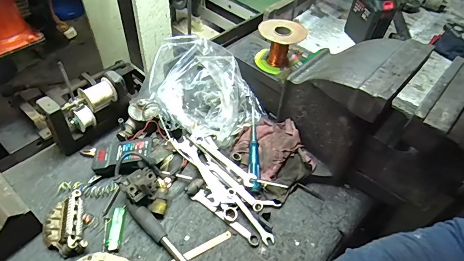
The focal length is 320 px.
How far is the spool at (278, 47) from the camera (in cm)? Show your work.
Opposite edges: (274, 18), (274, 74)
Physical span ≈ 11.9 cm
Span in the image = 74 - 18 = 56 px
Depth = focal length · physical span / span in the image = 320 · 11.9 / 56 = 68.0 cm
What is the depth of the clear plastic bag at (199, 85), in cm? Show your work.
Opposite edges: (148, 99), (258, 99)
Physical span ≈ 25.0 cm
Span in the image = 258 - 148 = 110 px
Depth = focal length · physical span / span in the image = 320 · 25.0 / 110 = 72.7 cm
